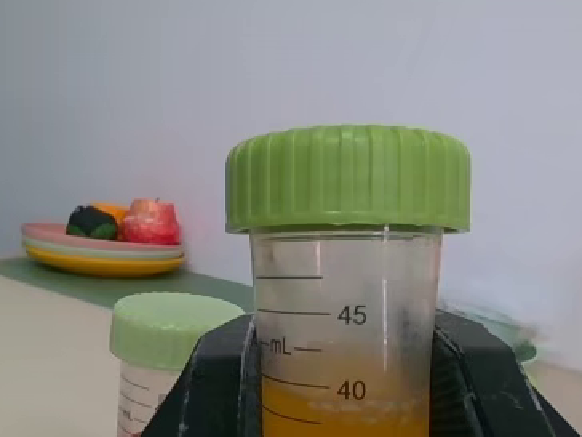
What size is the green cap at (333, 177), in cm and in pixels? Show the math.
Physical size ≈ 3.2 cm
Opposite edges: (227, 178), (469, 177)
Apparent size = √((469 - 227)² + (178 - 177)²) = 242 px
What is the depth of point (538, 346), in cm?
59.9
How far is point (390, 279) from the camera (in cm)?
8.1
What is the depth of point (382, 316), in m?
0.081
